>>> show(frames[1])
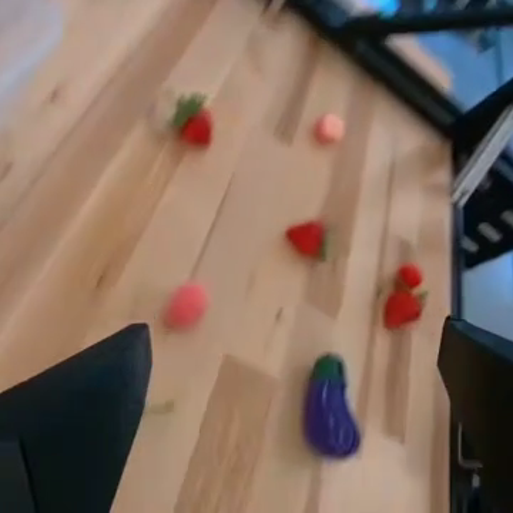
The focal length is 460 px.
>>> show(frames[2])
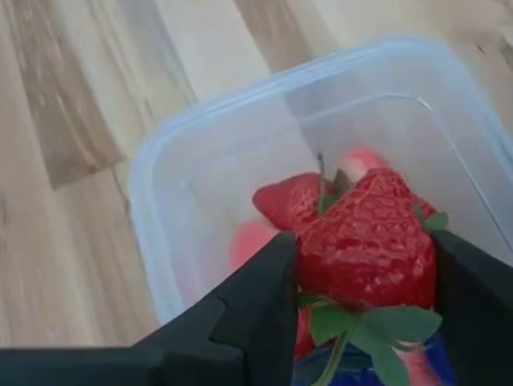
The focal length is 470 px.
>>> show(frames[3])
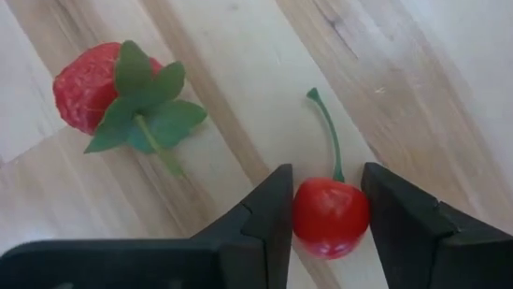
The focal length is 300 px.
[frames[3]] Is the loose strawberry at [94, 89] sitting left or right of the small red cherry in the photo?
left

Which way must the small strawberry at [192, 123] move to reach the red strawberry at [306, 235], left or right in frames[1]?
right

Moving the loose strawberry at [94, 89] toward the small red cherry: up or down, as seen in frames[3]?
down

